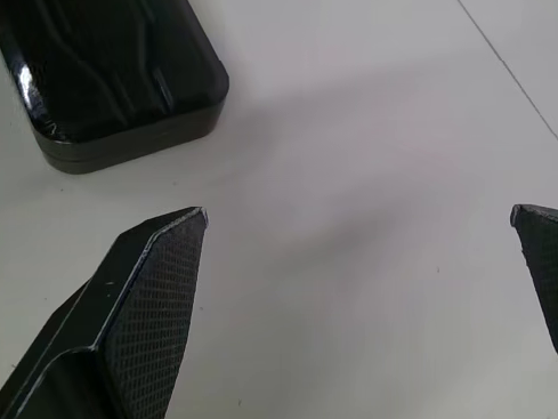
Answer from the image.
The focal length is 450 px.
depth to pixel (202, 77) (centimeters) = 20.1
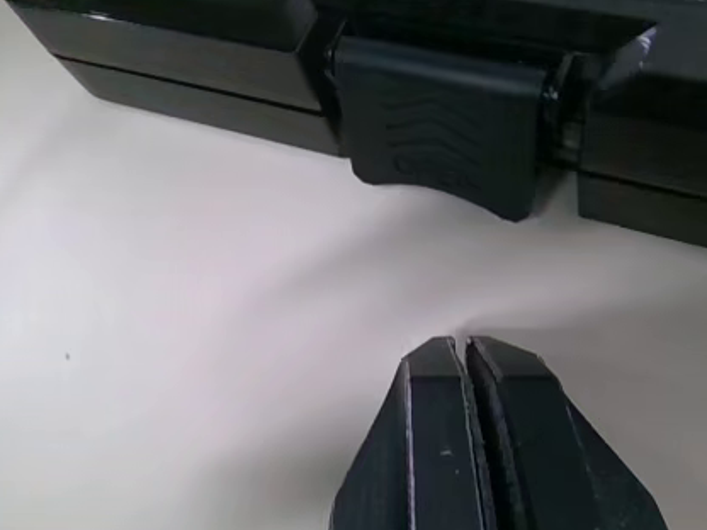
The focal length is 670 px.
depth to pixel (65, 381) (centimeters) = 12.4
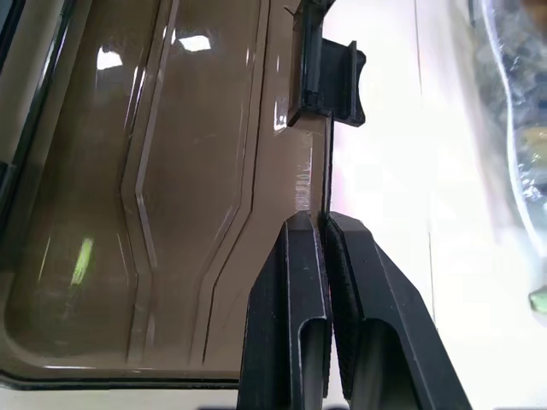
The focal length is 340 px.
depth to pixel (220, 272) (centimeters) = 11.9
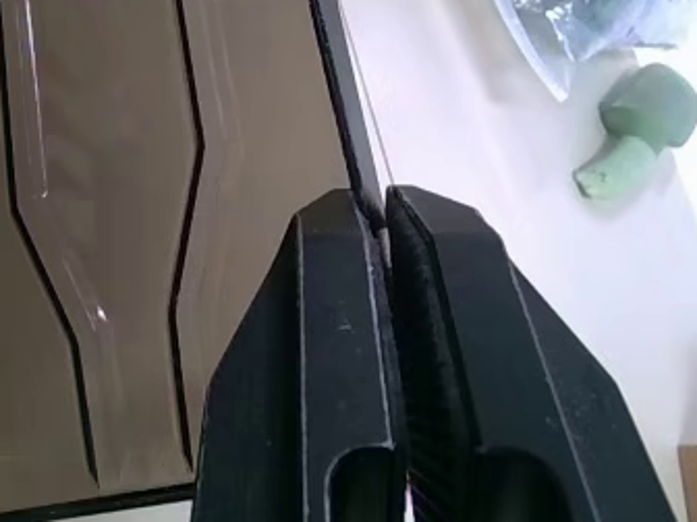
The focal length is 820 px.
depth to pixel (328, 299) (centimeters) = 7.2
